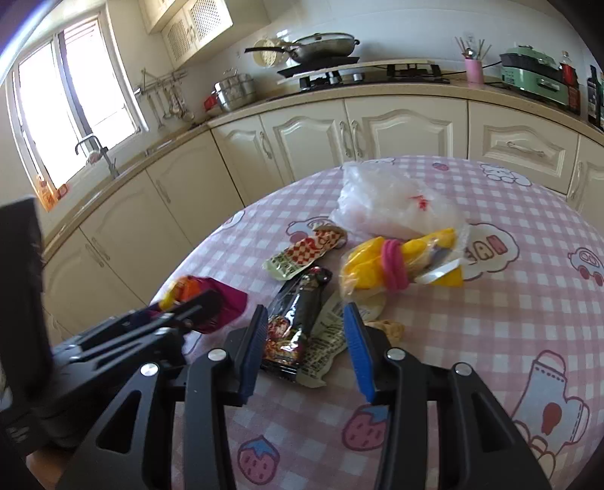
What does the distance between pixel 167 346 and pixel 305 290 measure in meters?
0.094

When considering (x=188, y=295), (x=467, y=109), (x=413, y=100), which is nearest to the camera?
(x=188, y=295)

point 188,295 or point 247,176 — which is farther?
point 247,176

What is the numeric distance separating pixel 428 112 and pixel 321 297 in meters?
0.670

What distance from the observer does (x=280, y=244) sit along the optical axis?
223 mm

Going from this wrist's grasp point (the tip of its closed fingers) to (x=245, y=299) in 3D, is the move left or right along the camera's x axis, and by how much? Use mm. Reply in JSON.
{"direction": "left", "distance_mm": 46}

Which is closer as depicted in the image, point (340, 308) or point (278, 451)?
point (278, 451)

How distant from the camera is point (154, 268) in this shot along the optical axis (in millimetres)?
1010

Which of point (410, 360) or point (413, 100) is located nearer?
point (410, 360)

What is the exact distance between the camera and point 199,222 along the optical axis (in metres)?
1.186

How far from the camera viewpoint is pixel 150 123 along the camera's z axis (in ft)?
3.880

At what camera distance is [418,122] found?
560mm

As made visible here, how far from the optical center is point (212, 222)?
1259 mm

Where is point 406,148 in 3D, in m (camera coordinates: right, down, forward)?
(0.327, -0.335, 0.646)

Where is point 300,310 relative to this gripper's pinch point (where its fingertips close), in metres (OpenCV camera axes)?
(-0.003, 0.000, 0.014)

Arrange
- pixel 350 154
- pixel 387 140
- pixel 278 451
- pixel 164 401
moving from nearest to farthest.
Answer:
pixel 164 401 → pixel 278 451 → pixel 387 140 → pixel 350 154

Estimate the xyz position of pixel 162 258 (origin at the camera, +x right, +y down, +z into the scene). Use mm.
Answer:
(-733, 32, 1043)

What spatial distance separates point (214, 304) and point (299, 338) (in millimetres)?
59

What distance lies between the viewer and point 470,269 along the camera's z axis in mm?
143

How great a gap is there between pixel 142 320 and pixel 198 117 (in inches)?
73.35

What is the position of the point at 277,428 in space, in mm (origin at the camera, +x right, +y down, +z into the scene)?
(-15, 100, 104)

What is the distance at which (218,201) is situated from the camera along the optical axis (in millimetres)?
1254

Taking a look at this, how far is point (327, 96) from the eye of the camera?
0.652m

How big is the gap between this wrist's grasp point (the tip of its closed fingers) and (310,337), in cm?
1.9

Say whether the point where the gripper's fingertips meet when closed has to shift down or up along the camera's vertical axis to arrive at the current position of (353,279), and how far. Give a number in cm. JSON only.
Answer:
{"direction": "up", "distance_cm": 2.0}

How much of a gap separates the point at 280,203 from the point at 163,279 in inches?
42.67

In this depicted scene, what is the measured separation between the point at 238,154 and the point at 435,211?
3.820 feet
